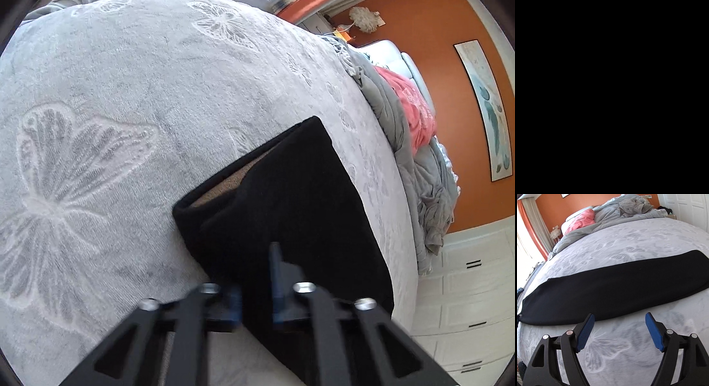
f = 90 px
Give the depth of the pink cloth seen at <581, 220> relative to the camera. I need it in mm. Digits only.
Answer: 947
Of the grey butterfly-patterned bed seen at <649, 238> and the black pants seen at <620, 288>, which lies nearer to the camera?
Answer: black pants
I need to know: is the rumpled grey duvet seen at <606, 215> over 700 mm from the camera? Reply YES or NO.
Answer: YES
Quick one: depth of the surface at <610, 242> in mm? Digits only.
Answer: 468
Quick one: the surface at <570, 297> or the surface at <661, 359>, which is farther out from the camera?
Answer: surface at <570, 297>
How far away does the surface at <647, 285> sit from the point where this was shot in mm? Digits only.
Answer: 190
